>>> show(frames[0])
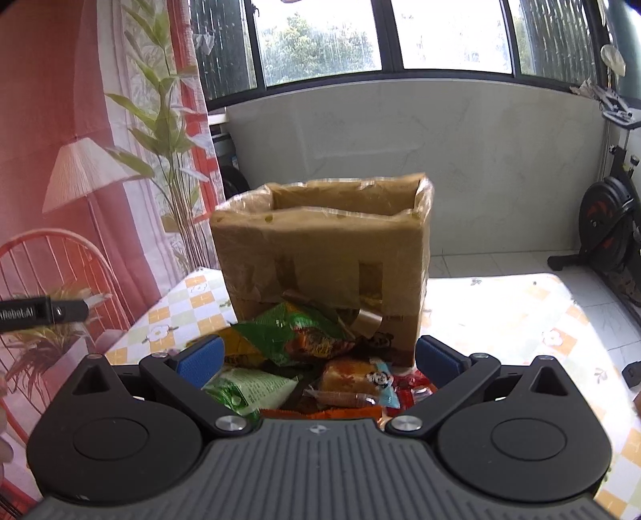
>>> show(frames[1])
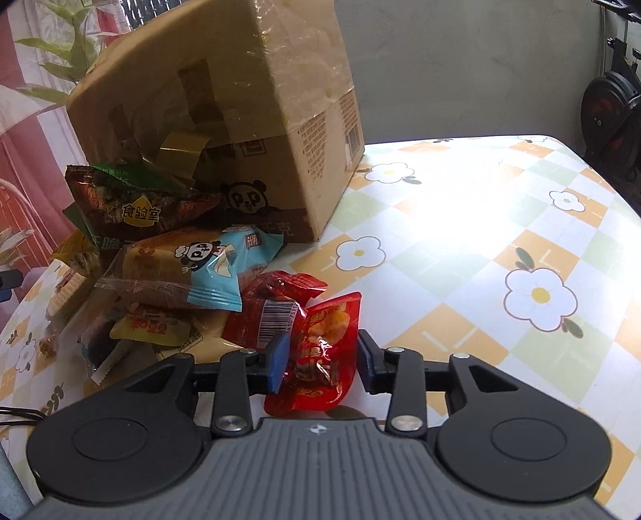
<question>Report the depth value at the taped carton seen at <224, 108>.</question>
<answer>About 7.2 in.</answer>
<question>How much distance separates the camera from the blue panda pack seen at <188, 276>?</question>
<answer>About 6.2 in.</answer>
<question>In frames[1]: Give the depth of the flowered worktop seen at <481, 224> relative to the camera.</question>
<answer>About 8.7 in.</answer>
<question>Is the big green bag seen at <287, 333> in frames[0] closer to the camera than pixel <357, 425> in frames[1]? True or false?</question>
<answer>False.</answer>
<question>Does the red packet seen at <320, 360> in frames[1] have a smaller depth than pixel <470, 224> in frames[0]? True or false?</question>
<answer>True.</answer>
